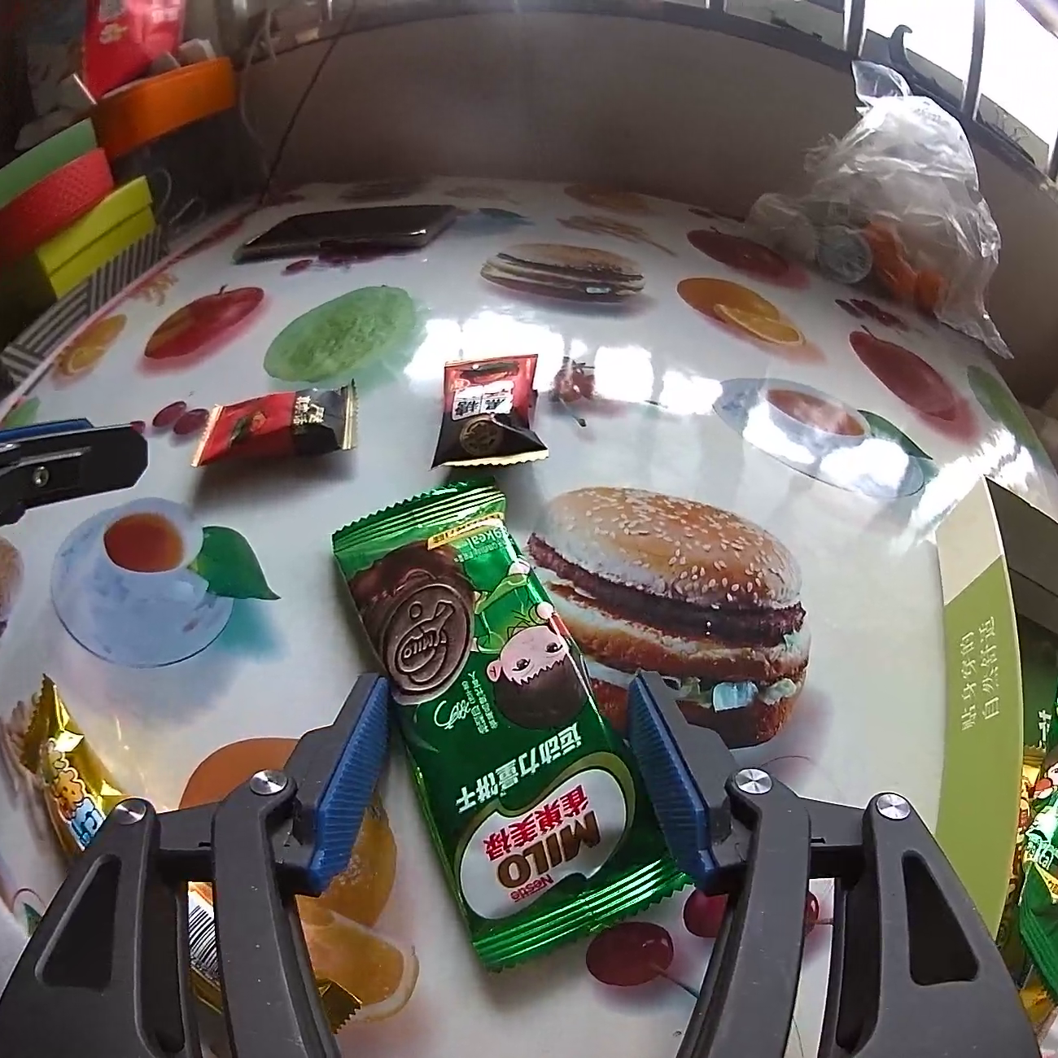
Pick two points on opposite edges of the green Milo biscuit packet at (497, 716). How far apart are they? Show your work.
Actual span ≈ 4.5 cm
Opposite edges: (408, 756), (587, 676)
Span in pixels = √((587 − 408)² + (756 − 676)²) = 196 px
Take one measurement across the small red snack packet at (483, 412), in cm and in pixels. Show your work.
Actual span ≈ 3.2 cm
Opposite edges: (442, 417), (534, 407)
Span in pixels = √((534 − 442)² + (417 − 407)²) = 93 px
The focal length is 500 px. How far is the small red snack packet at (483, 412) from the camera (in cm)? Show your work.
Distance from the camera = focal length × actual span / span in pixels = 500 × 3.2 / 93 = 17.2 cm
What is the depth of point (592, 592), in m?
0.141
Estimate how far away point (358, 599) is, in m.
0.130
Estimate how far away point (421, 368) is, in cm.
20.1
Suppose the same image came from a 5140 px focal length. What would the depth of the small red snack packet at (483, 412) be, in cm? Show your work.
Distance from the camera = focal length × actual span / span in pixels = 5140 × 3.2 / 93 = 176.9 cm
